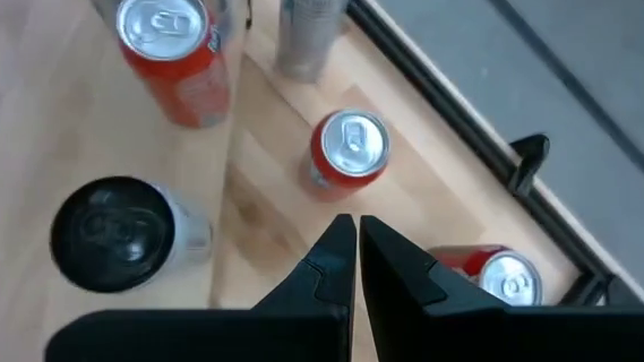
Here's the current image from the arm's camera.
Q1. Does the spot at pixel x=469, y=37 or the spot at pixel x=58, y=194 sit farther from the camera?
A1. spot at pixel x=469, y=37

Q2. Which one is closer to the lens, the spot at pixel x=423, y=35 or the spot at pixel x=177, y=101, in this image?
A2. spot at pixel x=177, y=101

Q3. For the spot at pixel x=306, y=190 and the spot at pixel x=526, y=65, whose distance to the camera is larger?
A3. spot at pixel x=526, y=65

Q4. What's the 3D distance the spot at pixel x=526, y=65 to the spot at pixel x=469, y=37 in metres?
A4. 0.27

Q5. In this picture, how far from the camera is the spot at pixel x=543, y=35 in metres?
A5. 1.51

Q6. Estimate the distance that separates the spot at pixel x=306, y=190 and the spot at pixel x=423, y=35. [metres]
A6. 1.25

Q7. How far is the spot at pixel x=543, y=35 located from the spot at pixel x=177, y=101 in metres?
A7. 1.71

